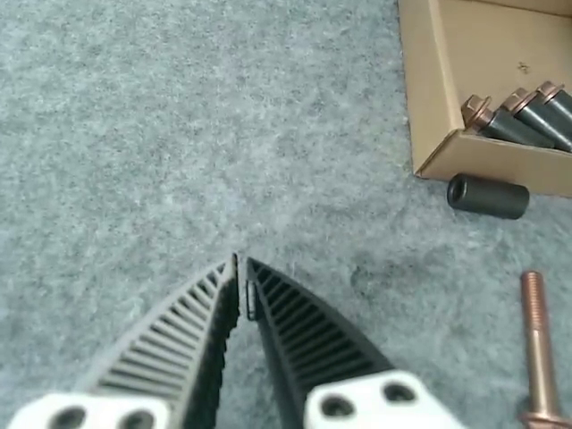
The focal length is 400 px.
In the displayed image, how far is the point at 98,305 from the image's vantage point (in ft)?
0.524

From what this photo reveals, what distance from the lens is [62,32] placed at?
0.733 ft

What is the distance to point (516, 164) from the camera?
187 millimetres

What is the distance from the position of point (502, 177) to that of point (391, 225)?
60mm

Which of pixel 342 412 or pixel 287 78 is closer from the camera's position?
pixel 342 412

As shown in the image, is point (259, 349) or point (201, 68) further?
point (201, 68)

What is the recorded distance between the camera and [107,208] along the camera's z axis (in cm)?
17.9

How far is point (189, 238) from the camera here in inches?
6.95

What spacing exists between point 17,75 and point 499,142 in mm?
236

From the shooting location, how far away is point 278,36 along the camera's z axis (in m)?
0.239

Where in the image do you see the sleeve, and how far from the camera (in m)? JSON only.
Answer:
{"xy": [487, 197], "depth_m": 0.191}

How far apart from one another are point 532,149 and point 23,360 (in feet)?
0.726

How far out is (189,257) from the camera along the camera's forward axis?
0.566 ft

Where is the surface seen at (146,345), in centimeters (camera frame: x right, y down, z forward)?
(-3.1, 2.9, 9.0)

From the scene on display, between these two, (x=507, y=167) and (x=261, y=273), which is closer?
(x=261, y=273)

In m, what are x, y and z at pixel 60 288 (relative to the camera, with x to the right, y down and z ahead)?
(-0.089, 0.028, 0.161)

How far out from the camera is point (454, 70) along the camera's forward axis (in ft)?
0.774
